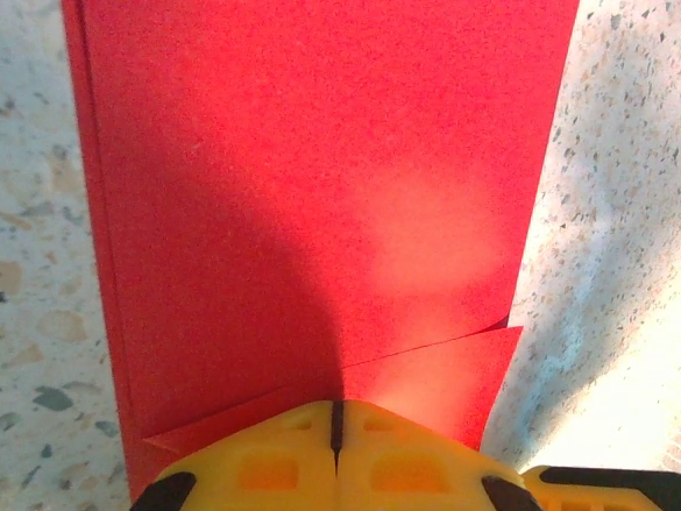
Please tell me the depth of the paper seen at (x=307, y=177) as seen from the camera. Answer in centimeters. About 7.2 cm.
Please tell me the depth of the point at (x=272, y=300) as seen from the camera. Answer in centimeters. About 7.5 cm.
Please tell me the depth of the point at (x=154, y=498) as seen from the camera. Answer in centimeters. About 5.7 cm.
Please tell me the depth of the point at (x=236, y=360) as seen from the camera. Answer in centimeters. About 7.5 cm.
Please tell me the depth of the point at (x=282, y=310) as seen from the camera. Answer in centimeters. About 7.7 cm.
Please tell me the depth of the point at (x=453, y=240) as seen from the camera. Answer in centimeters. About 9.8 cm.
